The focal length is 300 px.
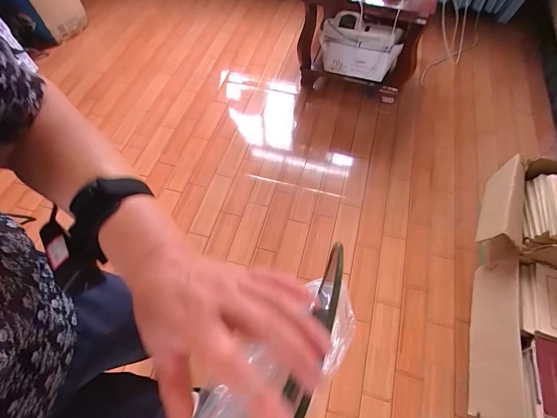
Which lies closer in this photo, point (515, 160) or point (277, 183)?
point (515, 160)

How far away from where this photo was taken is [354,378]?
103.8 centimetres

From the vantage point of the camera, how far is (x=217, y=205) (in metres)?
1.46

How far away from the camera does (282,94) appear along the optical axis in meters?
2.04

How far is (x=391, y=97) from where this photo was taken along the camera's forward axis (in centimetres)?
166.9

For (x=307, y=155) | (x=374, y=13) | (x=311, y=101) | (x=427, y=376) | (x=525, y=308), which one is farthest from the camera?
(x=307, y=155)

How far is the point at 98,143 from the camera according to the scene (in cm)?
27.7

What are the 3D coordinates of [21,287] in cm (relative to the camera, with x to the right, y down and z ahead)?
(-24.5, 7.5, 28.9)

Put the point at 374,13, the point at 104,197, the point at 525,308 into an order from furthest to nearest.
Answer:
the point at 374,13, the point at 525,308, the point at 104,197

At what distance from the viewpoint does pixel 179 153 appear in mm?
1625

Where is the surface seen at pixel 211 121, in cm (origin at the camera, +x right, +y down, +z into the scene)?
(-37.9, -49.7, 172.4)

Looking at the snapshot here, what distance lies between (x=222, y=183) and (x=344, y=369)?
0.94m

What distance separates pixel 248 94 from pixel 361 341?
1.91 metres

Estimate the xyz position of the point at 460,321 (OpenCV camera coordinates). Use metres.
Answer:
(0.668, 0.410, 1.110)

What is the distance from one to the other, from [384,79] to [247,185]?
0.98 meters

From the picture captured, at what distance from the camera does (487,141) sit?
5.290 ft

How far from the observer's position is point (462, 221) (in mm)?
1337

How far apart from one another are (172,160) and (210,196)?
35.4 centimetres

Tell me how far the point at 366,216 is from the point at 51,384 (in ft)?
4.06

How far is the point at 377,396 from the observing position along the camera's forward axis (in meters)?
1.00

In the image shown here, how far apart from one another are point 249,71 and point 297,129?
490mm

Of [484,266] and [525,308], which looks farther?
[484,266]

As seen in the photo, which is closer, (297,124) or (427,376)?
(427,376)
